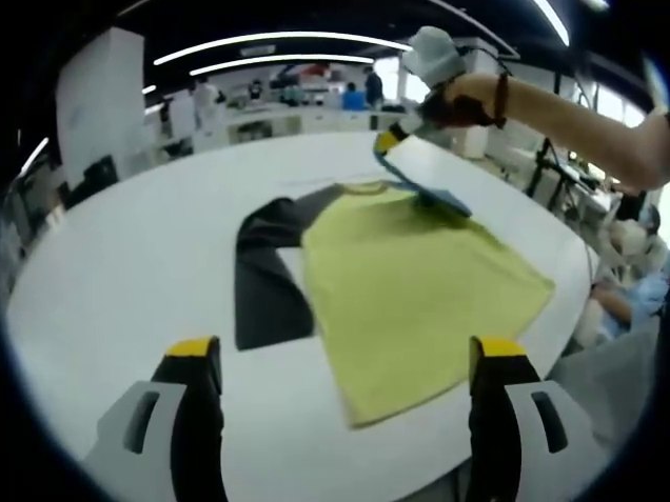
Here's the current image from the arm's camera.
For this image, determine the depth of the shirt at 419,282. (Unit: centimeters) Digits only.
27
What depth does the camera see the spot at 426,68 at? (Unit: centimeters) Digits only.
18
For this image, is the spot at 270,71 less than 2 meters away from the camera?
No.
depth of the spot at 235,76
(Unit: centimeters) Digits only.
405
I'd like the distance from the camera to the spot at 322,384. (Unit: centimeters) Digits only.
18
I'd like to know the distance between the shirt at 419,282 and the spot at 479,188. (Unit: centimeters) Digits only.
46
